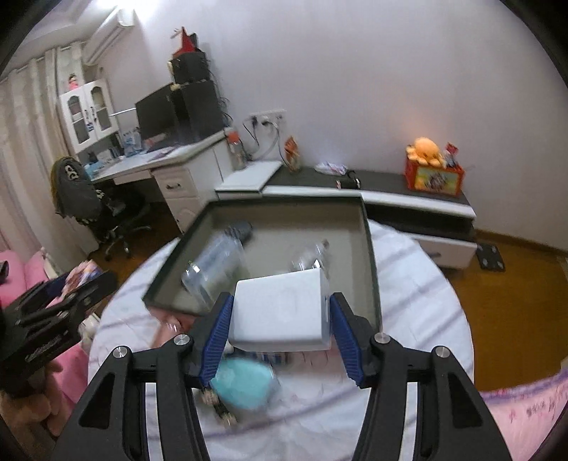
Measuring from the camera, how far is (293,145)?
48.23 inches

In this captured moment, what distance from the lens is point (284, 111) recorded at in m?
1.169

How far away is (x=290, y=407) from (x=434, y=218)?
1121mm

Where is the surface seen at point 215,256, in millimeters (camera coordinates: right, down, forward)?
(-81, 17, 268)

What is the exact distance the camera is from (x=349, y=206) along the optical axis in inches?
13.79

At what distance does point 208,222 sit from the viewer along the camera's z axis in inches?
15.74

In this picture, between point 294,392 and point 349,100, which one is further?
point 349,100

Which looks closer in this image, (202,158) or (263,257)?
(263,257)

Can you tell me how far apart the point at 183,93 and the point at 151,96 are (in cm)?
53.6

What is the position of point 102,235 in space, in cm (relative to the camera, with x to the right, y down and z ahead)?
(-159.8, -7.0, 150.0)

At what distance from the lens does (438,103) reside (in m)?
0.787

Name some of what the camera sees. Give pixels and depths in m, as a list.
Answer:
- dark-rimmed pink storage box [369, 248]: 0.258 m
- white rectangular box [280, 312]: 0.100 m

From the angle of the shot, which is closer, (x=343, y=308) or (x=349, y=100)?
(x=343, y=308)

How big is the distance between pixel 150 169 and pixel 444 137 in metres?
1.759

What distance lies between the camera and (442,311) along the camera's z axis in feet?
0.695

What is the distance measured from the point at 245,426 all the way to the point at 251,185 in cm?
116.3

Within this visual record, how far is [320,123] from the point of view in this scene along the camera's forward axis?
3.785 feet

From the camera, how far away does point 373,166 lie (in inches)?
47.55
